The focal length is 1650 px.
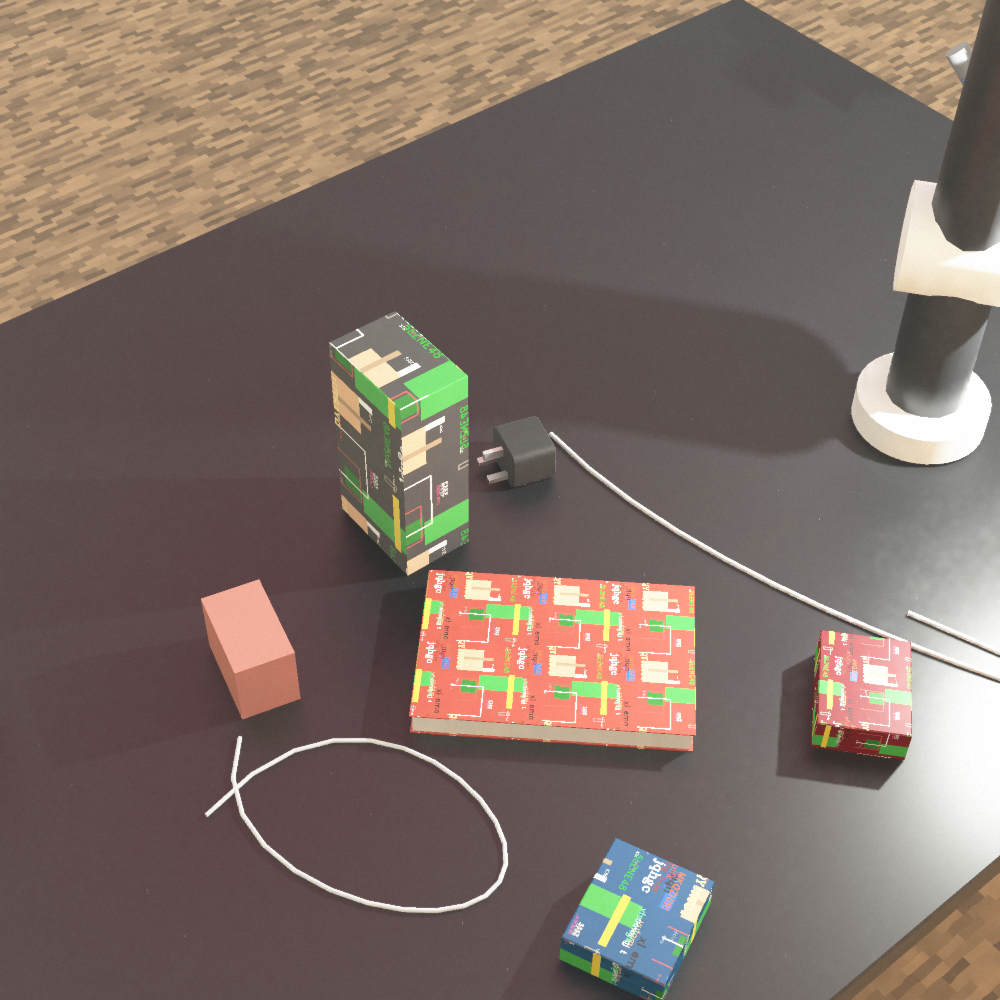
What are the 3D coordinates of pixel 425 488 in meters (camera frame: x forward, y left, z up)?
(1.241, 0.056, 0.009)

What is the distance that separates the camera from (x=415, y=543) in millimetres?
1276

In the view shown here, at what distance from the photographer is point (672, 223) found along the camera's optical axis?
5.297 feet

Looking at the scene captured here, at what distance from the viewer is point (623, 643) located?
4.024 feet

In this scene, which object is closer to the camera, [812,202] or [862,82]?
[812,202]

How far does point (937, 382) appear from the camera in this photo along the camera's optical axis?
134.9 cm

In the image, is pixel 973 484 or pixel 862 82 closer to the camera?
pixel 973 484

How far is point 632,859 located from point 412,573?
31.7 centimetres

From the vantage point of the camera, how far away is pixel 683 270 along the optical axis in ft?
5.132

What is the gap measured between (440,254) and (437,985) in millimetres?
753

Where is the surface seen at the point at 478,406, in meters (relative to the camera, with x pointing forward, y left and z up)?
(1.431, 0.019, 0.081)

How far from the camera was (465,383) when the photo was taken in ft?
3.921

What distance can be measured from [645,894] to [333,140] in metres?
1.962

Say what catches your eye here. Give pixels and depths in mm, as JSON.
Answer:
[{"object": "box", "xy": [401, 440], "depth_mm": 1188}]

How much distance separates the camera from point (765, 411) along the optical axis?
56.35 inches

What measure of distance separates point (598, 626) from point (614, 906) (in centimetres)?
24.0

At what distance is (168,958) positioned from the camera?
1.069m

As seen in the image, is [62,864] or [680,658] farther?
[680,658]
